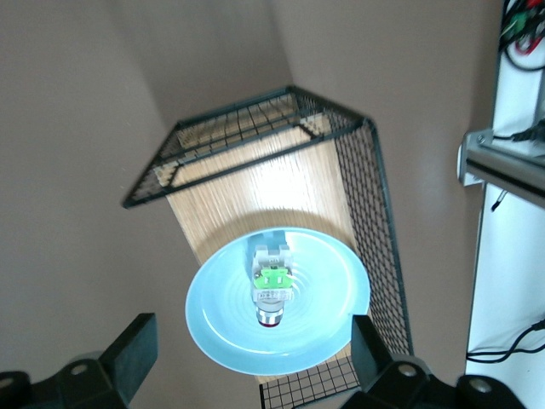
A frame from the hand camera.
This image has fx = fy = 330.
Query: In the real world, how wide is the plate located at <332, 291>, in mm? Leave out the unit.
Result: 182
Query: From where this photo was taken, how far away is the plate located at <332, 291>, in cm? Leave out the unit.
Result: 34.1
